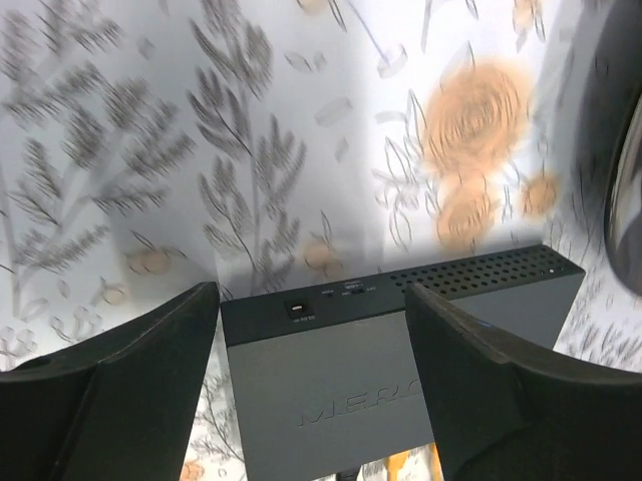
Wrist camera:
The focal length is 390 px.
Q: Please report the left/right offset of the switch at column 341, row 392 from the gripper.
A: right by 13 mm
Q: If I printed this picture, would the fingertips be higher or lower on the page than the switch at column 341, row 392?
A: higher
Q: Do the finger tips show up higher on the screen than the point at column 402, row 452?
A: yes
